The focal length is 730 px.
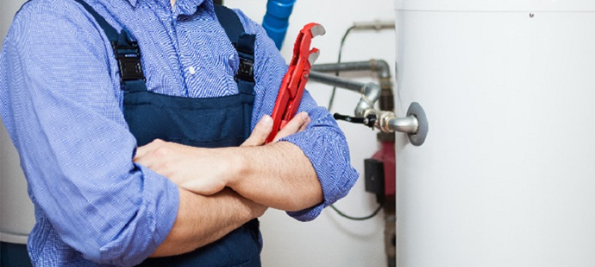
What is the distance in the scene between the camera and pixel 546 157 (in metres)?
1.16

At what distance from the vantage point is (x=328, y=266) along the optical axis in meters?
2.02

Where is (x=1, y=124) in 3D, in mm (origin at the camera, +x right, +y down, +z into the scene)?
(-665, -19, 1640)

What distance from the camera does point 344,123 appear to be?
1966 mm

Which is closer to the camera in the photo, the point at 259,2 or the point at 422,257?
the point at 422,257

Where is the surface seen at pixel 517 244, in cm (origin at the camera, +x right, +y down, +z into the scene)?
(36, 18, 119)

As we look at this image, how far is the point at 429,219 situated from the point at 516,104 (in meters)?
0.27

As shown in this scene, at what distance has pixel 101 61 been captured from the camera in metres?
0.98

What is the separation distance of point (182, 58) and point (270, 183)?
0.23 m

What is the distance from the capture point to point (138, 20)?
106 centimetres

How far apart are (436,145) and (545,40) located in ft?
0.80

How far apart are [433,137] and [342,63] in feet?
2.31

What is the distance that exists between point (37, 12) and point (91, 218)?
29cm

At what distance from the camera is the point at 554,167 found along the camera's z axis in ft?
3.81

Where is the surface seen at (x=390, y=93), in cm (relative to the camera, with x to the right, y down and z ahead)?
(25, -11, 194)

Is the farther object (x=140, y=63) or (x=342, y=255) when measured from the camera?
(x=342, y=255)

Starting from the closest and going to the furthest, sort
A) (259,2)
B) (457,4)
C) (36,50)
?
(36,50), (457,4), (259,2)

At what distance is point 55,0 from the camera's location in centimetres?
100

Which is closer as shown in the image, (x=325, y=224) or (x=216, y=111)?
(x=216, y=111)

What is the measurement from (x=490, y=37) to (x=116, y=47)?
0.57 m

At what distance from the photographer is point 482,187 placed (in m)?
1.19

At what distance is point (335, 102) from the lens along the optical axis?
1959 millimetres

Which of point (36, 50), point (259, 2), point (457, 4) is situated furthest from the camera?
point (259, 2)
